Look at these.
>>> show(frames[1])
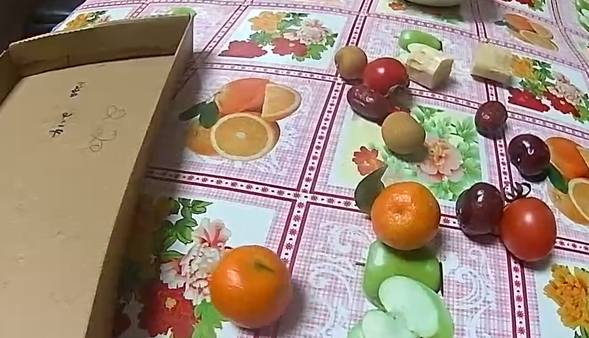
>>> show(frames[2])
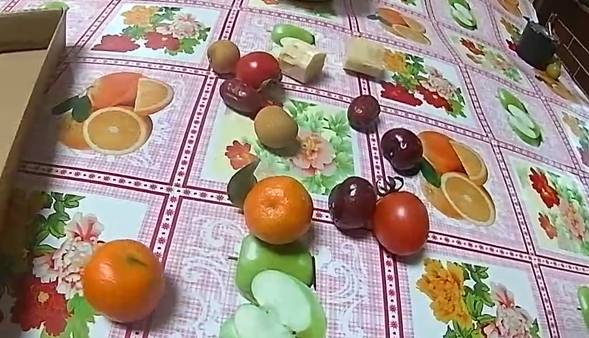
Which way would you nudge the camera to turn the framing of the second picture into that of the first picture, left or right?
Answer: left
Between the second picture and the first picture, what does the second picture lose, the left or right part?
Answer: left
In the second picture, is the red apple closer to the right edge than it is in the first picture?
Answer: no
